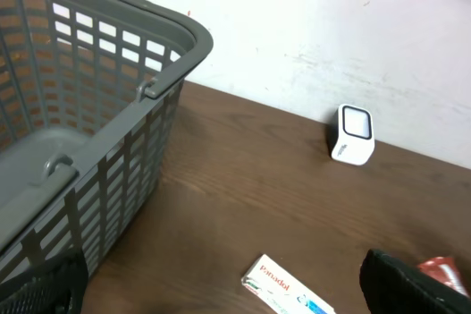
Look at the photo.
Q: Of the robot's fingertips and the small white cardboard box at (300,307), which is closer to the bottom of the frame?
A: the small white cardboard box at (300,307)
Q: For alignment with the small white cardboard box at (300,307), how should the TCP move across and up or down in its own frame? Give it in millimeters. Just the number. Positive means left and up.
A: (-107, -277)
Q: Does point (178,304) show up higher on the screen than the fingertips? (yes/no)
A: no
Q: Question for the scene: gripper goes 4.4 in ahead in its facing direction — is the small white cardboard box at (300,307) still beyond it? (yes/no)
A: yes
